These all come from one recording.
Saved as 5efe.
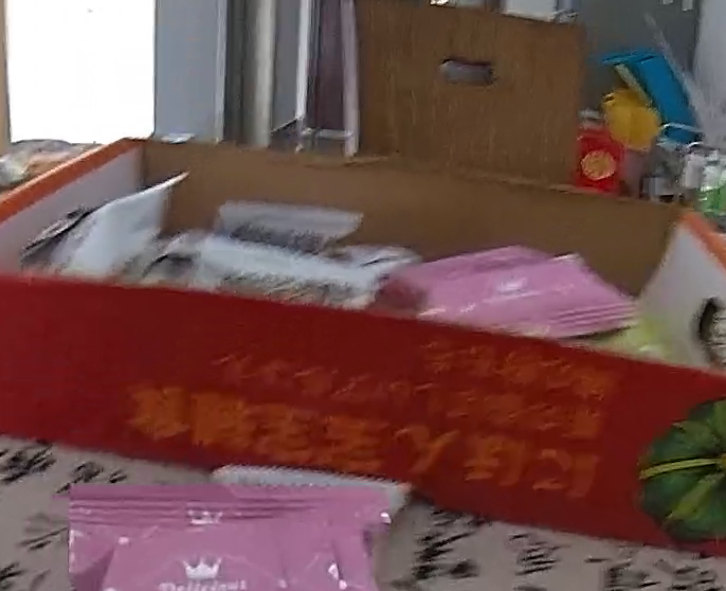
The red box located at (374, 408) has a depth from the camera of 9.5 in.
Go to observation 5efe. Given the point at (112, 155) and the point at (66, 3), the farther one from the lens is the point at (66, 3).
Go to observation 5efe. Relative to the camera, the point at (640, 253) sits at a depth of 17.4 in.
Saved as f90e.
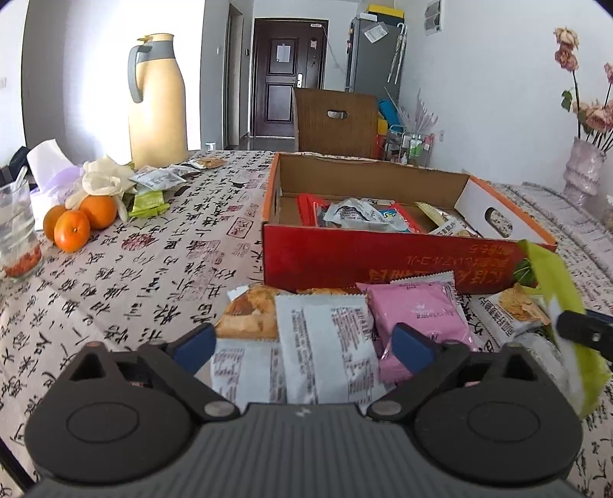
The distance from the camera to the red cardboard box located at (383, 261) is 9.0 in.
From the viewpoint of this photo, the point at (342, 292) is 8.8 in away.
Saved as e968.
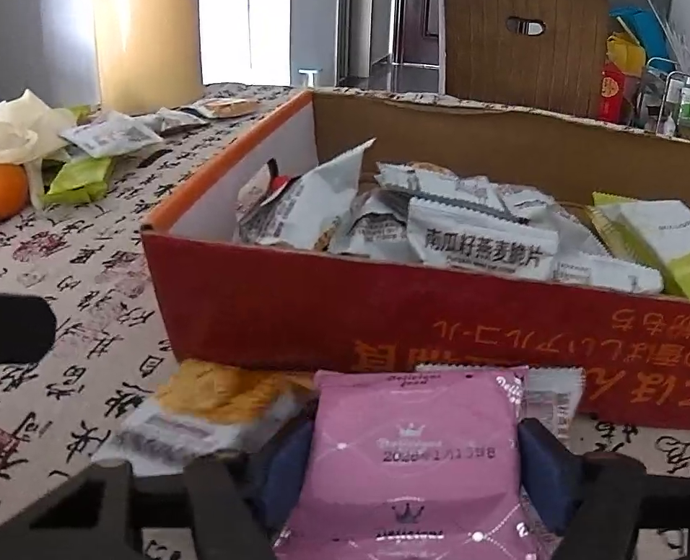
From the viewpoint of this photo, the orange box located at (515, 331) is 7.2 in away.
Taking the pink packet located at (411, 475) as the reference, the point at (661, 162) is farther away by 8.7 in.
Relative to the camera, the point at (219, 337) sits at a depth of 8.7 in.
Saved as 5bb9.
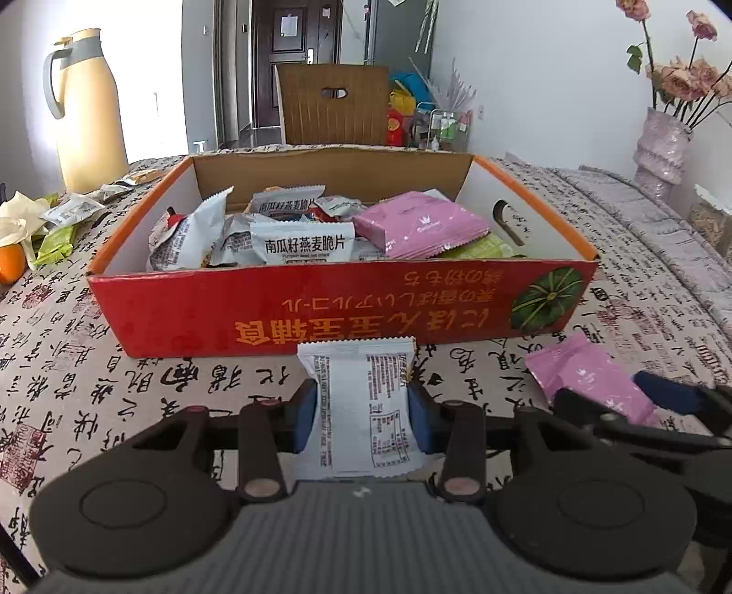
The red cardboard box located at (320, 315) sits 7.3 in from the camera.
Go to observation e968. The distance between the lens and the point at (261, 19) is 101.3 in.
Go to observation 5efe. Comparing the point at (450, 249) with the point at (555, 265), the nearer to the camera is the point at (555, 265).
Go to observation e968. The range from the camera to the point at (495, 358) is 7.6 in.
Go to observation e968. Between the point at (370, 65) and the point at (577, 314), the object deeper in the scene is the point at (370, 65).
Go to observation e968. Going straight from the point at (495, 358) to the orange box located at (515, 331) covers 0.6 in.
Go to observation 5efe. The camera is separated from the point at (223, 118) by 143.1 in.
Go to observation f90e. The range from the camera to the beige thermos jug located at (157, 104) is 18.8 in.
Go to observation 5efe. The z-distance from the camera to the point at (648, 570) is 9.5 in.
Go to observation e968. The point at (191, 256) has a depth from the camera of 7.8 in.
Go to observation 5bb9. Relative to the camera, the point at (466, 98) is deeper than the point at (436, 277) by 64.2 in.
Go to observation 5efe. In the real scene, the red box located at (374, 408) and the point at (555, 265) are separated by 3.9 in, point to point.
